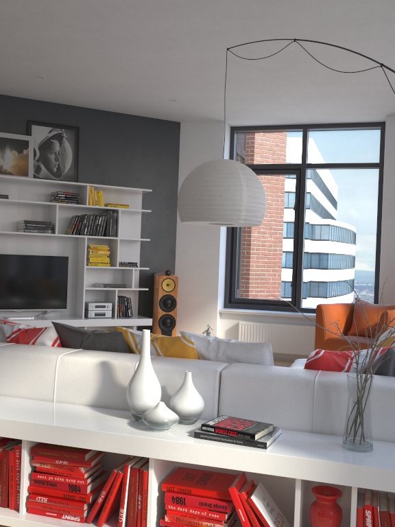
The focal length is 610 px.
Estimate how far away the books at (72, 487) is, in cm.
274.1
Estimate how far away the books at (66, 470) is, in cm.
271.8
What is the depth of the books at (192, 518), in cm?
253.6
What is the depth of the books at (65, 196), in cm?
704.2
